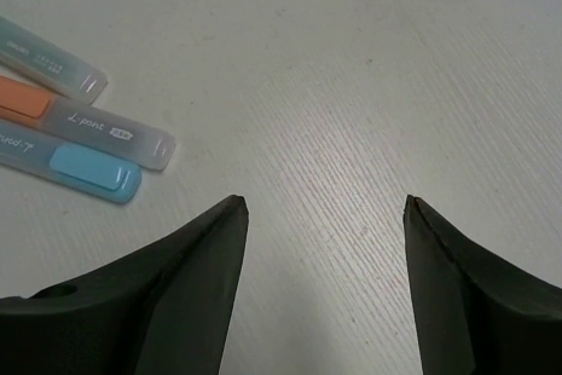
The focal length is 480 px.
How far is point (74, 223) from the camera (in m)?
0.266
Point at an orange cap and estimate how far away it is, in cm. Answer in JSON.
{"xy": [1, 97], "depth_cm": 26.7}
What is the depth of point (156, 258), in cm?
9.4
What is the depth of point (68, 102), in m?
0.276
